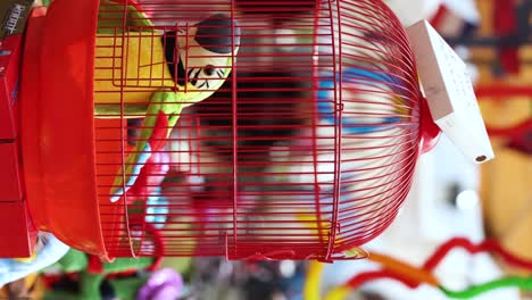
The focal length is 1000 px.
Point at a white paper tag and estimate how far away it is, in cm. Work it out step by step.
Pixel: (449, 92)
Endpoints: (417, 23), (481, 163)
Apparent span = √((481 − 417)² + (163 − 23)²) = 154 px
Actual span ≈ 13.7 cm
Depth = focal length × actual span ÷ apparent span = 1000 × 13.7 ÷ 154 = 89.0 cm
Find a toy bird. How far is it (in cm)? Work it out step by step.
Pixel: (158, 78)
Endpoints: (110, 199), (217, 15)
Apparent span = √((217 − 110)² + (199 − 15)²) = 213 px
Actual span ≈ 18.7 cm
Depth = focal length × actual span ÷ apparent span = 1000 × 18.7 ÷ 213 = 87.8 cm
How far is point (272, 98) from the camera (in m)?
1.146
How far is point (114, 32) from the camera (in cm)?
88.5
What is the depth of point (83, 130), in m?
0.813
